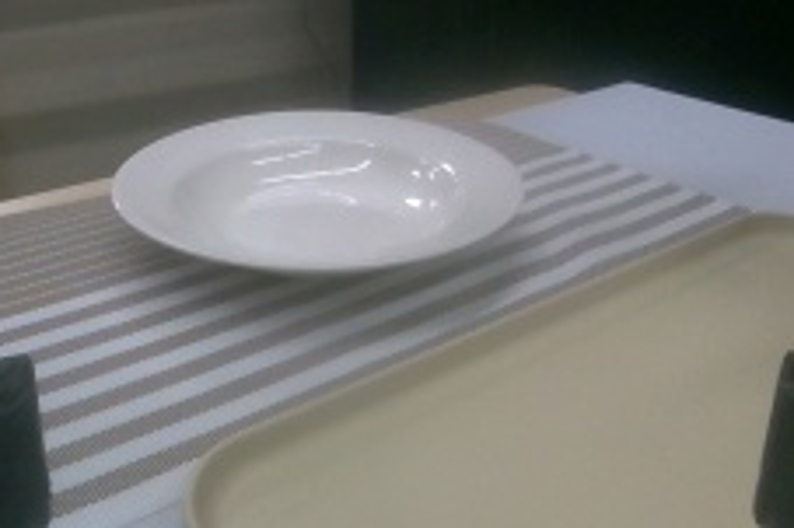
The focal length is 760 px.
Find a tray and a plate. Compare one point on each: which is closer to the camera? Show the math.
Tray: pixel (631, 494), depth ~ 25.0 cm
Plate: pixel (320, 190), depth ~ 45.2 cm
Depths: 25.0 < 45.2
Closer: tray
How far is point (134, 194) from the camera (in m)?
0.390
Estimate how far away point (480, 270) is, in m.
0.384
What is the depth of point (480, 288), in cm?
37.0
